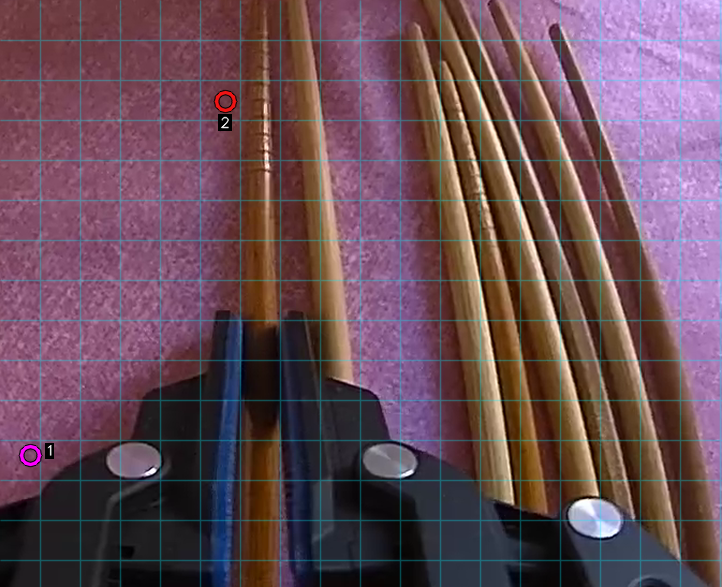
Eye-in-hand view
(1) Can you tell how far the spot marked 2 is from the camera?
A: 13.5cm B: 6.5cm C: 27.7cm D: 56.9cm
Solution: A: 13.5cm
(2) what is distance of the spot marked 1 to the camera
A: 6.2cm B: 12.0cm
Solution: B: 12.0cm
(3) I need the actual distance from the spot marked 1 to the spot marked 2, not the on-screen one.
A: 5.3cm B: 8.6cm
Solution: B: 8.6cm
